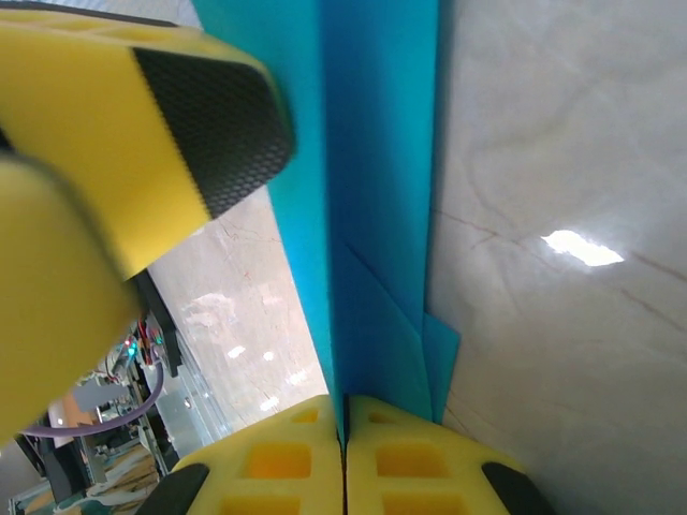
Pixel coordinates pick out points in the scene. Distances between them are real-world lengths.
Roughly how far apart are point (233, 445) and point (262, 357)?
88mm

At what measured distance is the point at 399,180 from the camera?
2.43 inches

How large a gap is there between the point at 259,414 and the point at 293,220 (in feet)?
0.439

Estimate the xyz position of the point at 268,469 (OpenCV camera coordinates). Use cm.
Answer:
(-1.2, 3.6, 7.1)

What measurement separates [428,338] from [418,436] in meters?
0.017

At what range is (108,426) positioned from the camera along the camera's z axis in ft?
1.195

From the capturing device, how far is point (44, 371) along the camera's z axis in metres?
0.034

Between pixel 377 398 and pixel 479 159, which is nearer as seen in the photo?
pixel 479 159

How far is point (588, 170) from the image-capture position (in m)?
0.042

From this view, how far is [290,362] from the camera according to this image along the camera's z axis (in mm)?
132

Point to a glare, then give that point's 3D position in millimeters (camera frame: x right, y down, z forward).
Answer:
(583, 248), at (26, -1, 45)

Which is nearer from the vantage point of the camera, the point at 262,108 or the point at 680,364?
the point at 680,364

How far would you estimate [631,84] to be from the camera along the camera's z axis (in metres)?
0.037

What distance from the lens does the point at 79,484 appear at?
3313 millimetres

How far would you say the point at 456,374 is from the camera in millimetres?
68

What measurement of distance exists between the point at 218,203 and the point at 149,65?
2.3cm

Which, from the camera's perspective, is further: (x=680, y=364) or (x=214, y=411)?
(x=214, y=411)

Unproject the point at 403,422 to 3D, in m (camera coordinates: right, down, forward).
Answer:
(0.012, 0.029, 0.076)
